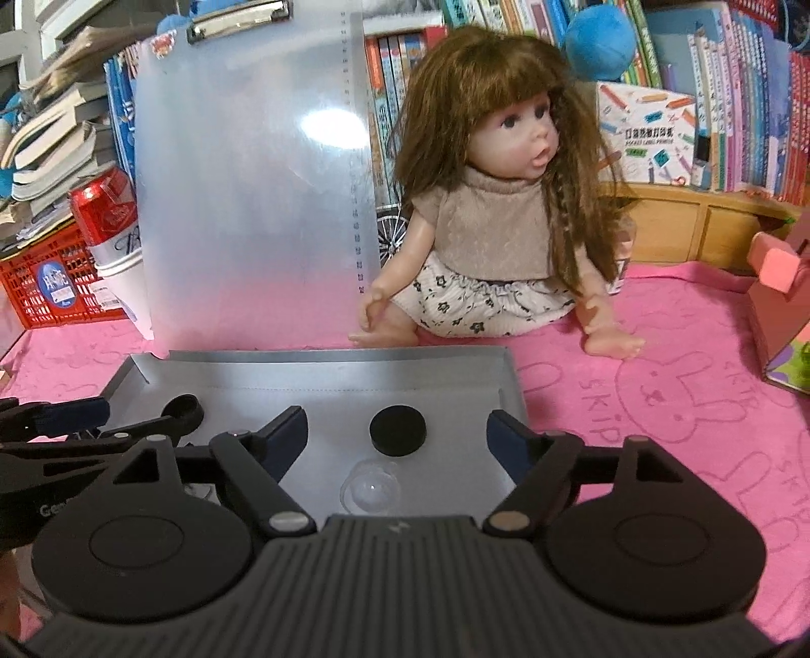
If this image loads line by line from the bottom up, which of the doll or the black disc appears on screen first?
the black disc
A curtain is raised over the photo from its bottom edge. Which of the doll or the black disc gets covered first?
the black disc
